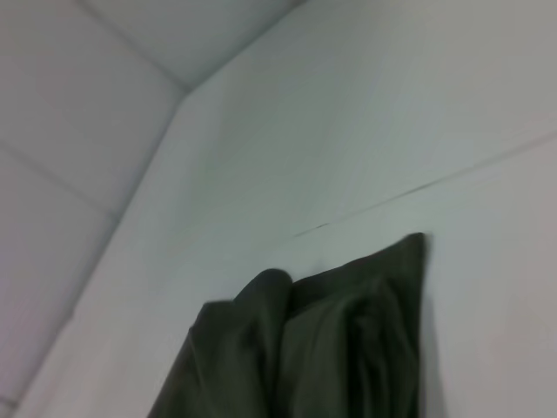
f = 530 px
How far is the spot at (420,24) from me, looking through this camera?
608 mm
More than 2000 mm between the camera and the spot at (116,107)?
No
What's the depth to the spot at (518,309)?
312 mm
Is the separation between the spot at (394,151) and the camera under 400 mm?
No
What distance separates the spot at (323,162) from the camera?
583 mm
